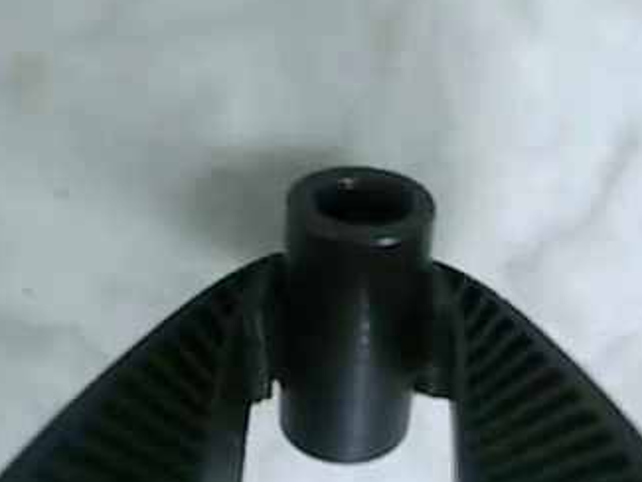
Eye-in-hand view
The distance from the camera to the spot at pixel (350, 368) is 12.2 centimeters.
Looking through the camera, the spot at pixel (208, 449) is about 9.9 centimeters away.
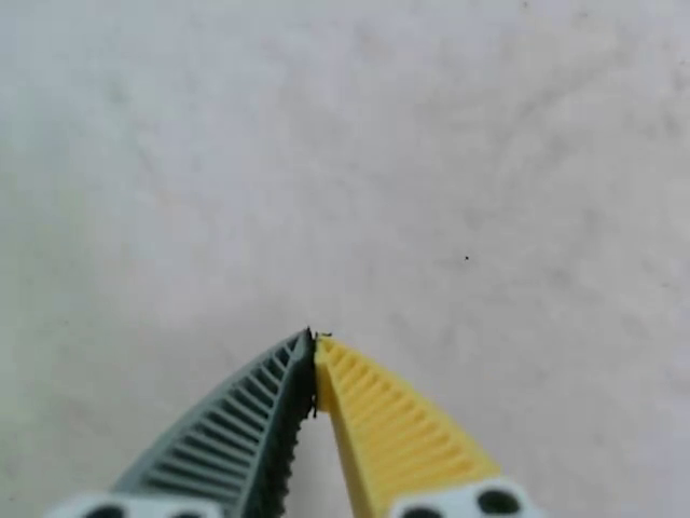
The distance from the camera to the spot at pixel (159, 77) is 16.8 centimeters.
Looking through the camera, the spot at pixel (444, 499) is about 7.8 centimeters away.
